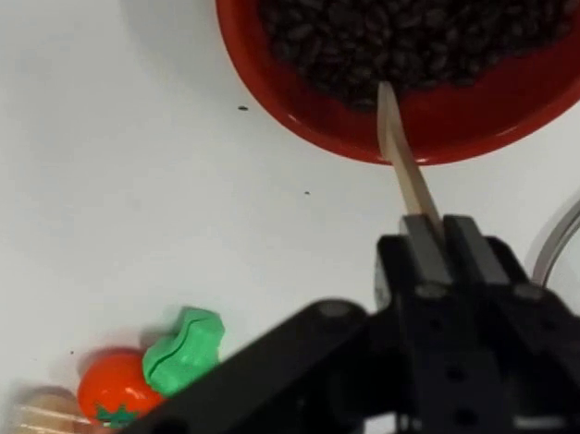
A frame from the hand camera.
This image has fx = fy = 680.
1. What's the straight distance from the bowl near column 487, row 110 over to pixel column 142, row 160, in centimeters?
18.7
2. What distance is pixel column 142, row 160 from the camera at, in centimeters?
37.7
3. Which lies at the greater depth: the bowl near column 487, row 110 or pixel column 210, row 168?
pixel column 210, row 168
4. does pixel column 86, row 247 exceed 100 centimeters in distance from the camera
No
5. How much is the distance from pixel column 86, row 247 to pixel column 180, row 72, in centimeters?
14.3
